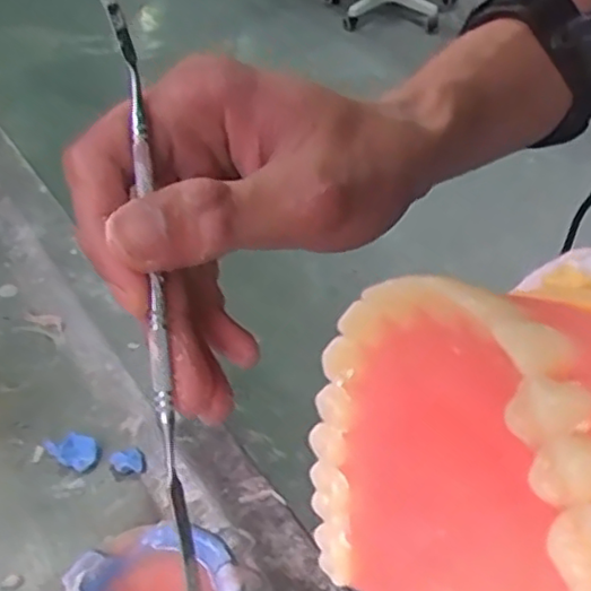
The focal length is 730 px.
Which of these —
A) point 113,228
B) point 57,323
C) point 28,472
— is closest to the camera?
point 113,228

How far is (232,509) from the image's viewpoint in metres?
0.242

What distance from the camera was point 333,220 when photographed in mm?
213

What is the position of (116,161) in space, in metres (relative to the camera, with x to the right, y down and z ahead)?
(-0.050, -0.038, 0.201)

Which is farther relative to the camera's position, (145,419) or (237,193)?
(145,419)

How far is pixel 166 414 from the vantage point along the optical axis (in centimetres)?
19.7

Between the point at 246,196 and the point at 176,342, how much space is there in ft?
0.148

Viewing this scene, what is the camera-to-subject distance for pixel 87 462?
0.854 ft

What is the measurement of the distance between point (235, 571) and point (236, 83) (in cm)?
13.7

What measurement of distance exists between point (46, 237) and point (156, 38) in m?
2.491

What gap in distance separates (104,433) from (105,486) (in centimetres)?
2.3

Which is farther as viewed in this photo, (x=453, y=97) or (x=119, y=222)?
(x=453, y=97)

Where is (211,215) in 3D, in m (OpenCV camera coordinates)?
(-0.023, -0.022, 0.195)

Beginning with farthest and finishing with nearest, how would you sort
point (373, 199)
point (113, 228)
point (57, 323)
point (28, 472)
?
point (57, 323) > point (28, 472) > point (373, 199) > point (113, 228)

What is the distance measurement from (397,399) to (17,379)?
0.234m

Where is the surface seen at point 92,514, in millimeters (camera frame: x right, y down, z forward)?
(-70, 75, 250)

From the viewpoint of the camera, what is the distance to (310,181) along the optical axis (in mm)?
209

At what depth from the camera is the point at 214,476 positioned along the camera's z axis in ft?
0.821

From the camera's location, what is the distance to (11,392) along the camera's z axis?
29.0 centimetres

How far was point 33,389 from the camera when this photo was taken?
0.956ft

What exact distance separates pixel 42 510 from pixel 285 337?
10.83 inches

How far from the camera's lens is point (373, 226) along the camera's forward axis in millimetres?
229

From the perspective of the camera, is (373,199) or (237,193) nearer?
(237,193)
